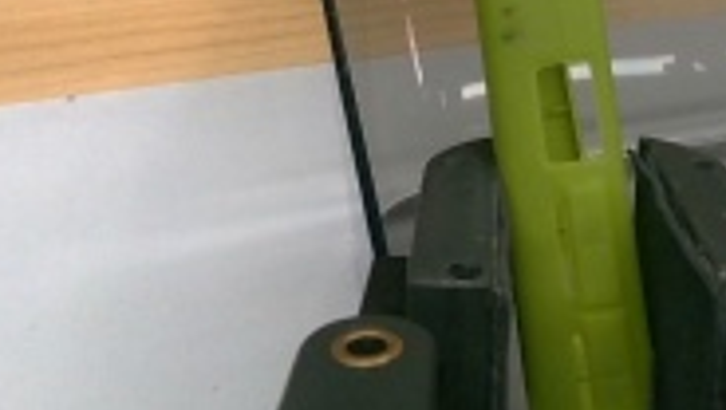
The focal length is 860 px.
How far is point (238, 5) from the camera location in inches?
11.10

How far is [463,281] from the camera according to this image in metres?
0.078

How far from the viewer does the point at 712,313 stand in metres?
0.073

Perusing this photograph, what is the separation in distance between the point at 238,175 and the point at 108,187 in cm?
3.2

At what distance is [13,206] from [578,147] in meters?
0.170

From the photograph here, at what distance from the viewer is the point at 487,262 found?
0.081 metres

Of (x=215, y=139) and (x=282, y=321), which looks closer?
(x=282, y=321)

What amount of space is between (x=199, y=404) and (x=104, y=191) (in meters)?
0.062

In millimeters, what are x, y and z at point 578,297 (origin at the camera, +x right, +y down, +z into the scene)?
(23, 10, 91)

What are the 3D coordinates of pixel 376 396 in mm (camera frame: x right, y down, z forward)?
(1, 14, 66)

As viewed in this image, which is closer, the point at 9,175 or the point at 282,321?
the point at 282,321

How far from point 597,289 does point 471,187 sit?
0.059ft

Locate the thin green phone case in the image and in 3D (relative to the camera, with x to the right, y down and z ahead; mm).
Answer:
(574, 206), at (23, 0, 90)

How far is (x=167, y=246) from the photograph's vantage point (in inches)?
8.47

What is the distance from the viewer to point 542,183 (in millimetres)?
91

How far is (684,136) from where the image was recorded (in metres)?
0.225

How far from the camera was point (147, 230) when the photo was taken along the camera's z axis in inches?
8.56

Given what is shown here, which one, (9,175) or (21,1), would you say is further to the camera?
(21,1)
